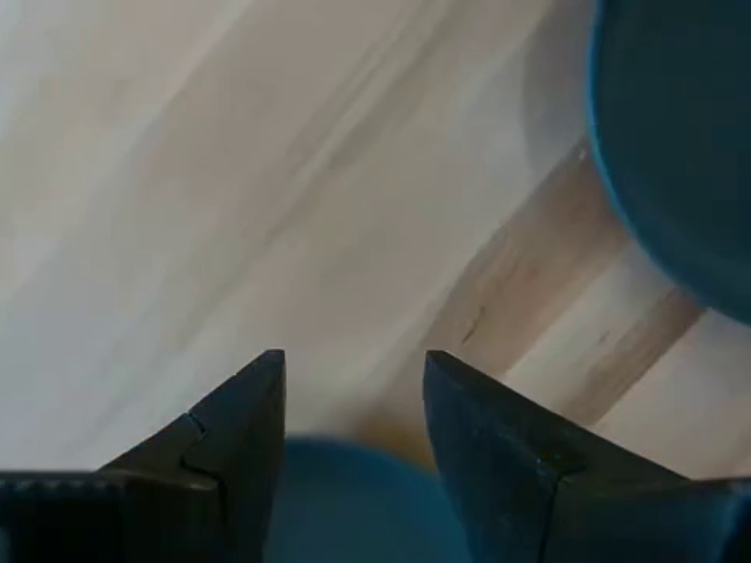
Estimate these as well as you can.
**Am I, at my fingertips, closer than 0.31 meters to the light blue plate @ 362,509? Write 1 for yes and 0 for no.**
1

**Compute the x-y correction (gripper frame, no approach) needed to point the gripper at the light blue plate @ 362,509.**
0.010 meters right; 0.106 meters down

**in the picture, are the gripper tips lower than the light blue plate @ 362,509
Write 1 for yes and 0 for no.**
0

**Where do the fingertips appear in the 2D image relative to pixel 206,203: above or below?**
below

